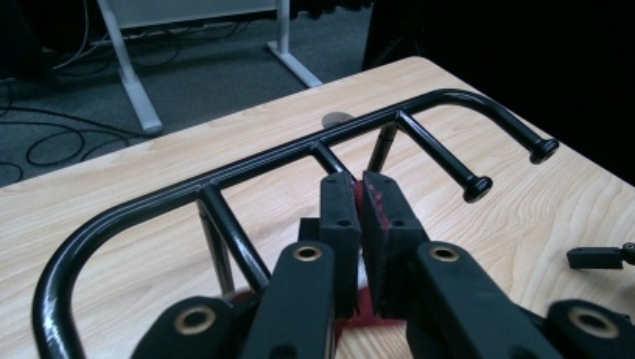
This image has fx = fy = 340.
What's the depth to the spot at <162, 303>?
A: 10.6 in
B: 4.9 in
A

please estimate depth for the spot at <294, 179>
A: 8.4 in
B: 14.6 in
B

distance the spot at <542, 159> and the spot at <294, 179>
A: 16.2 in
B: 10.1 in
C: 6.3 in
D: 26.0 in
B

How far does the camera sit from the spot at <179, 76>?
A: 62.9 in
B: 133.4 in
A

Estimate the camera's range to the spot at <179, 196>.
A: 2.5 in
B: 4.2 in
B

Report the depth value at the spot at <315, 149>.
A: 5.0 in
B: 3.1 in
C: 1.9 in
A

